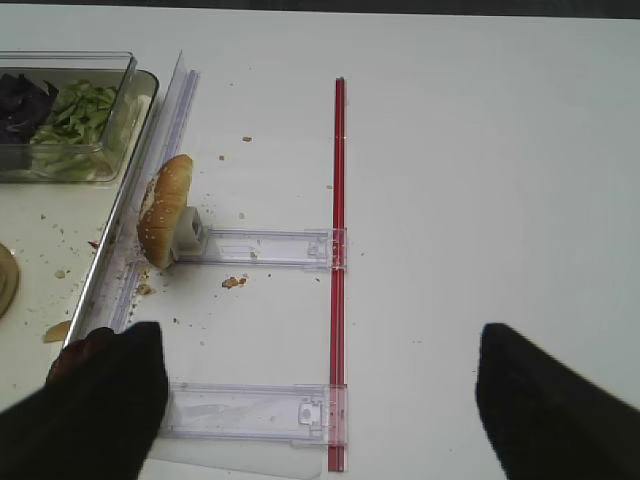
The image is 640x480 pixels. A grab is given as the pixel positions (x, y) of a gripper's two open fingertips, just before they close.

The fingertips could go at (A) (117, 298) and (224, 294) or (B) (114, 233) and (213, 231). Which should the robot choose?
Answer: B

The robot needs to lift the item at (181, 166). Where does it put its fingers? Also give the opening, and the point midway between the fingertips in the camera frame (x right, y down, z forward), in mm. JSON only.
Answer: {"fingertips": [[130, 212], [208, 215]], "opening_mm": 57, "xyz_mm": [-113, -8, 360]}

